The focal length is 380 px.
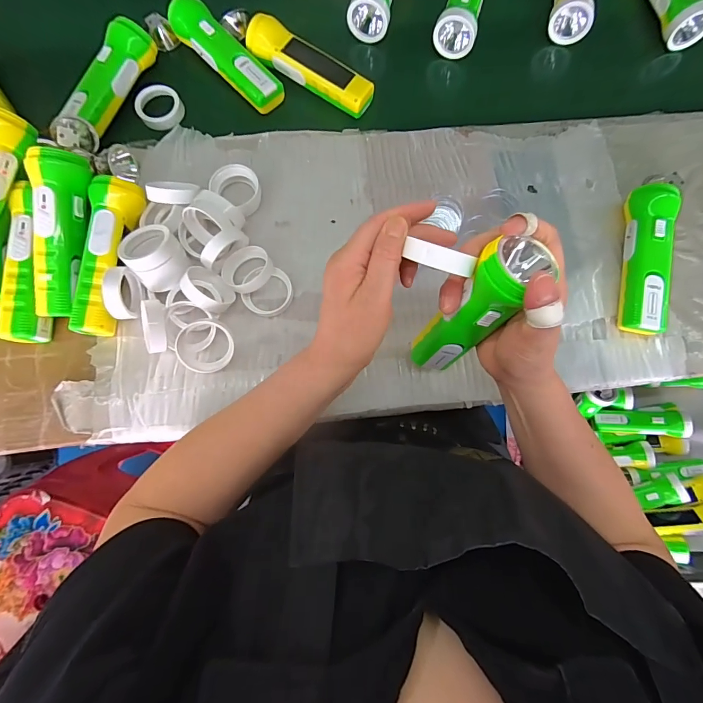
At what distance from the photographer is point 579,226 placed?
0.408 metres

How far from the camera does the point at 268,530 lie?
235mm

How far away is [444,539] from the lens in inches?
8.43

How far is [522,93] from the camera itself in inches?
18.51

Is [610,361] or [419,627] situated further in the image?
[610,361]

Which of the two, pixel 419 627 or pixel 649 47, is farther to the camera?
pixel 649 47

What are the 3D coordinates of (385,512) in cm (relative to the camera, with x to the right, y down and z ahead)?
(2.2, 9.6, 23.5)

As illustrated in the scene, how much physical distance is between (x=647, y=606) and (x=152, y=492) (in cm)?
33.2

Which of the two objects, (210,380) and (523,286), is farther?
(210,380)

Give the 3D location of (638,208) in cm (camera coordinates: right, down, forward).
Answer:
(31.1, -15.6, 37.8)

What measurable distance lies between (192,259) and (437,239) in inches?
10.69

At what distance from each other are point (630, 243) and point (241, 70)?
475mm

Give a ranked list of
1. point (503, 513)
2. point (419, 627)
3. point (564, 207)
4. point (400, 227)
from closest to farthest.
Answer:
1. point (419, 627)
2. point (503, 513)
3. point (400, 227)
4. point (564, 207)

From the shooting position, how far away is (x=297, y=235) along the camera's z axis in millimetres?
427

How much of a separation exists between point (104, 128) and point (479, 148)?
17.05 inches

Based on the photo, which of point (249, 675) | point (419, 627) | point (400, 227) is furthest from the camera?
point (400, 227)

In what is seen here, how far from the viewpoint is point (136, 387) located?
0.401 meters

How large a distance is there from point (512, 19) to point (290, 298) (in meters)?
0.472

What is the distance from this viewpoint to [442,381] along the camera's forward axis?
0.399 metres

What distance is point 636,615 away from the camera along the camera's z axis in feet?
0.665

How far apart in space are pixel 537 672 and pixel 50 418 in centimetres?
45.0

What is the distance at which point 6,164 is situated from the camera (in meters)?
0.365

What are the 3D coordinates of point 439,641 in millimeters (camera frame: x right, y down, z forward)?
(43, 139, 190)
